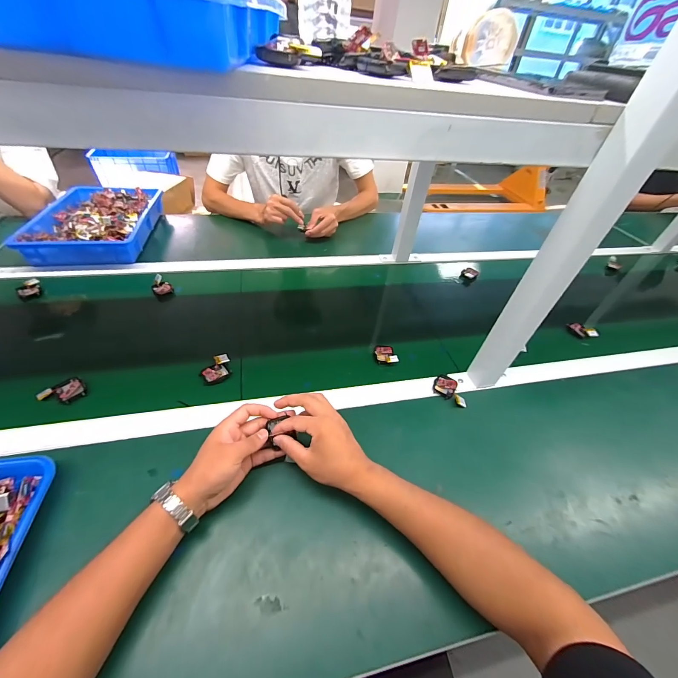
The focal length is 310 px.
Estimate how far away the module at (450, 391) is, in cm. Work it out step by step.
Endpoints: (432, 385), (467, 406)
True size ~ 7.3 cm
Size in the image = sqrt((467 - 432)**2 + (406 - 385)**2) = 41 px
Depth = focal length * true size / size in the image = 310 * 7.3 / 41 = 55.2 cm
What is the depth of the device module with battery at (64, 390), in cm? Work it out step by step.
Endpoints: (38, 401), (83, 382)
True size ~ 7.8 cm
Size in the image = sqrt((83 - 38)**2 + (401 - 382)**2) = 49 px
Depth = focal length * true size / size in the image = 310 * 7.8 / 49 = 49.3 cm
